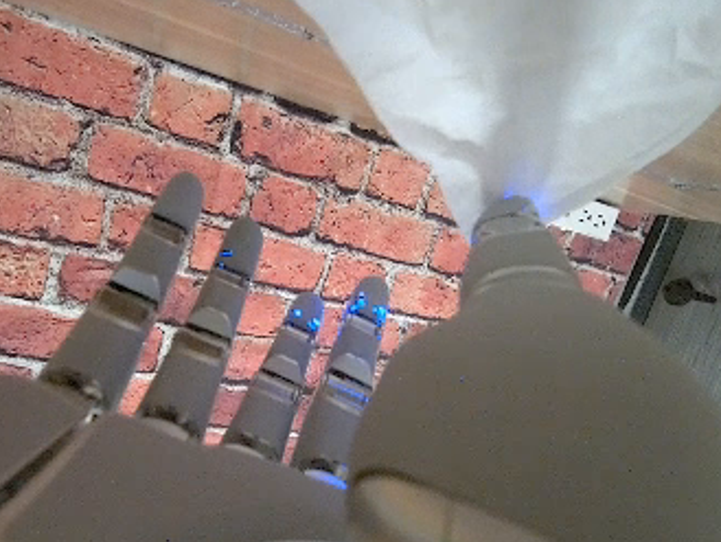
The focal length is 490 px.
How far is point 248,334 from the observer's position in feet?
2.081

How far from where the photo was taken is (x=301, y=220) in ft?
2.080

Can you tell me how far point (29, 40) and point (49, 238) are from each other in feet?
0.587

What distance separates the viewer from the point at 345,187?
2.147 ft

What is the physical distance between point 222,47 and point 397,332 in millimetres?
458

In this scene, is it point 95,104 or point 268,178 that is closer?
point 95,104

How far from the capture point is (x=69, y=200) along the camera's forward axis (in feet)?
1.635

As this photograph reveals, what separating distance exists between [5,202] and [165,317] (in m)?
0.204

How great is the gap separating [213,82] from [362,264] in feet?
0.944

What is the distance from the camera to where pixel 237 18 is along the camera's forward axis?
0.323 meters

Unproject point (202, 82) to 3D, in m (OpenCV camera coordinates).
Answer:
(-0.178, -0.192, 0.544)

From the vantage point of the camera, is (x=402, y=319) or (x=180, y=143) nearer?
(x=180, y=143)

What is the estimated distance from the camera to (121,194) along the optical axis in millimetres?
524

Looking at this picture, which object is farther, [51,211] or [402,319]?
[402,319]

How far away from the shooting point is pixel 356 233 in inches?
26.65

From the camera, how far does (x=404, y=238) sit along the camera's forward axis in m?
0.716

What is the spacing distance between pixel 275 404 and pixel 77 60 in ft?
1.655

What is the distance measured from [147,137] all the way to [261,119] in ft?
0.435

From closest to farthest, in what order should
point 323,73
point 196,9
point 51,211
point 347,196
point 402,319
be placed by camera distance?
point 196,9
point 323,73
point 51,211
point 347,196
point 402,319

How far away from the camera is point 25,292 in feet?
1.626

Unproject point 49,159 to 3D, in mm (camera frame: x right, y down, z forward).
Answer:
(-328, -109, 482)

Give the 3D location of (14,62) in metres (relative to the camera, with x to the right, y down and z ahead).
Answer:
(-0.340, -0.189, 0.453)

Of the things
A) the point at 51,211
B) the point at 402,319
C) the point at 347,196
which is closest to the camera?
the point at 51,211
